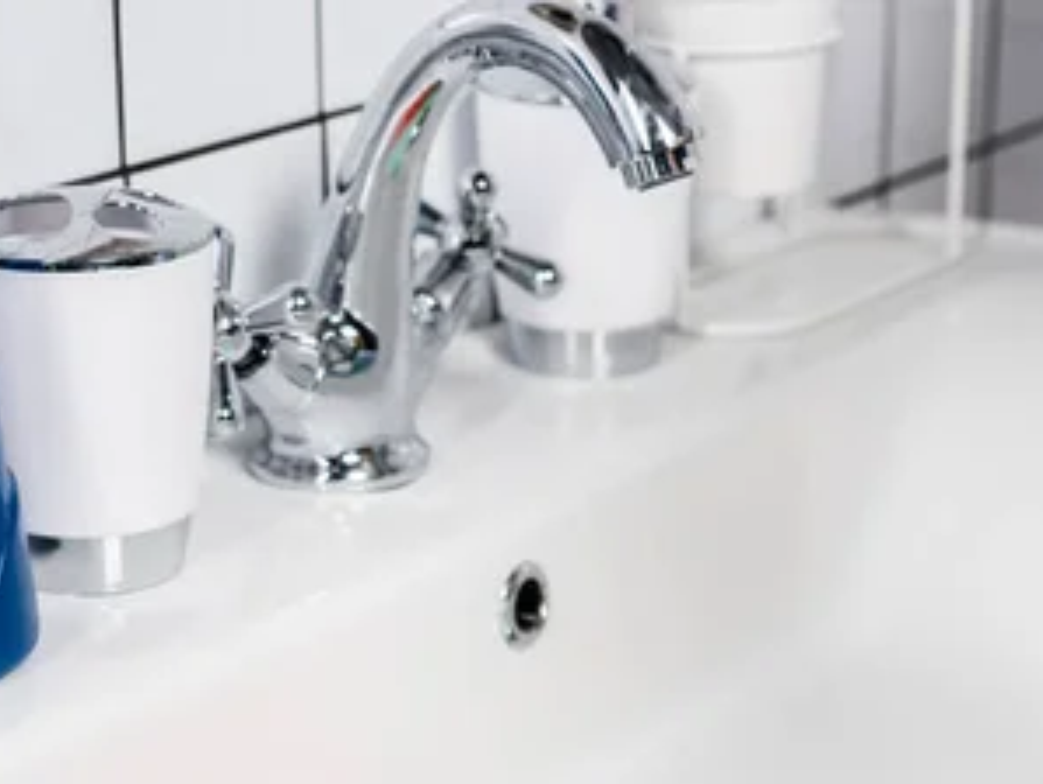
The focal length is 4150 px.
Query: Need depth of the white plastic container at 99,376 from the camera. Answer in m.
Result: 1.071 m
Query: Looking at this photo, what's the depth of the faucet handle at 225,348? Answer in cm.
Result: 116.5 cm
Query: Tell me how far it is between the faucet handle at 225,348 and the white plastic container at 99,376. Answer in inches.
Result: 3.9 in
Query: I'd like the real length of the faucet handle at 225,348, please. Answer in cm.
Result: 5.8 cm
